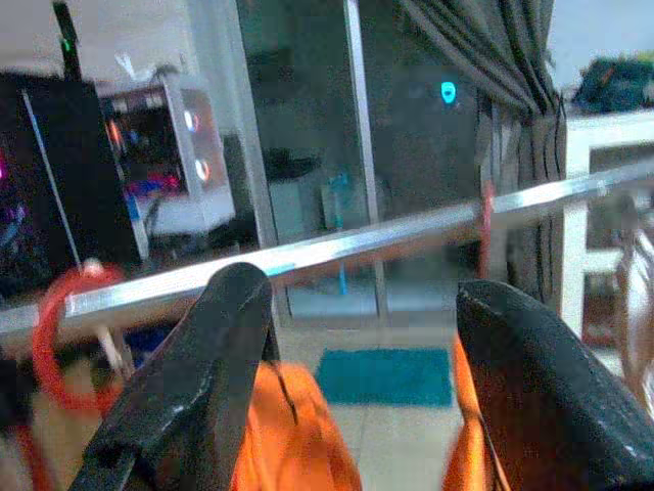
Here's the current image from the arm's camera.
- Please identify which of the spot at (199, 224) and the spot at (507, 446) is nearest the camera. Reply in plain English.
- Pretty sure it's the spot at (507, 446).
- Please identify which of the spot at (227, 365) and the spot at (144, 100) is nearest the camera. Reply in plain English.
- Pretty sure it's the spot at (227, 365).
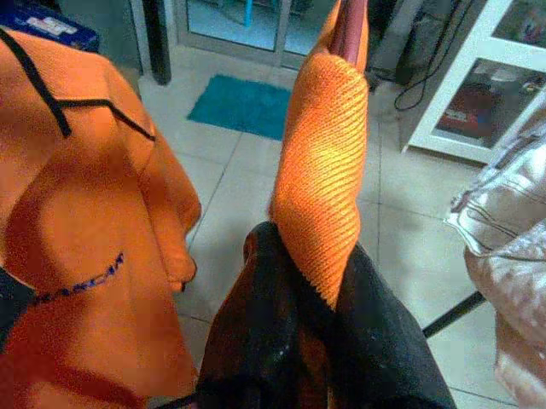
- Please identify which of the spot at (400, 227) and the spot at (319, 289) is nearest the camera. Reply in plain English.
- Pretty sure it's the spot at (319, 289).
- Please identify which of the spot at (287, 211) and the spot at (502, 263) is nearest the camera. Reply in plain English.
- Pretty sure it's the spot at (287, 211).
